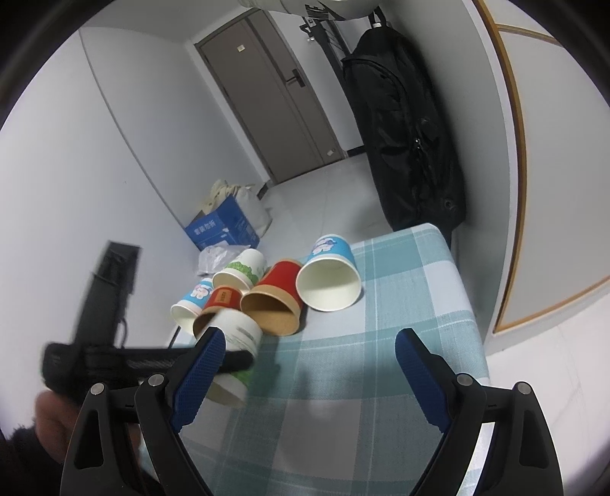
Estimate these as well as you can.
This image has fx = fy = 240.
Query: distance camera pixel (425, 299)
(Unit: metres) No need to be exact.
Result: 0.22 metres
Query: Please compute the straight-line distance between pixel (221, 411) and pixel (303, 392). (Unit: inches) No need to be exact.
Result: 4 inches
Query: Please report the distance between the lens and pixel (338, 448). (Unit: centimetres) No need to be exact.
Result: 15 centimetres
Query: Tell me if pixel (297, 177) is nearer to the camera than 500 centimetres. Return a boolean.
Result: true
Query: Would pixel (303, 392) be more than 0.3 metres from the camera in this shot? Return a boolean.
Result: false
